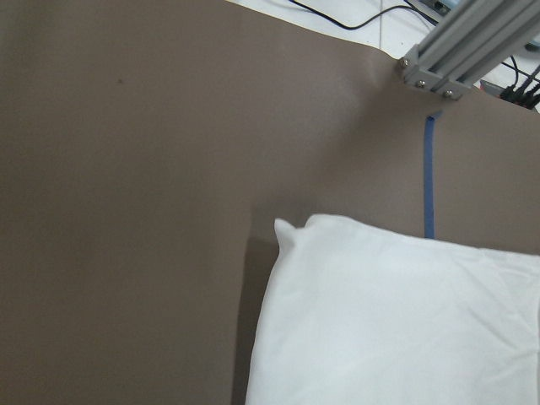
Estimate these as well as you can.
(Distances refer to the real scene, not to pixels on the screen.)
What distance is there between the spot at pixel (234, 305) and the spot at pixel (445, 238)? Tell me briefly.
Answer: I get 19.7cm.
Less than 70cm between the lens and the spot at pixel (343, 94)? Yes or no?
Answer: Yes.
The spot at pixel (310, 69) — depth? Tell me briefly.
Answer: It's 35.9cm away.
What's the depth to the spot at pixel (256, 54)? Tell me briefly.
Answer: I'd say 34.6cm.
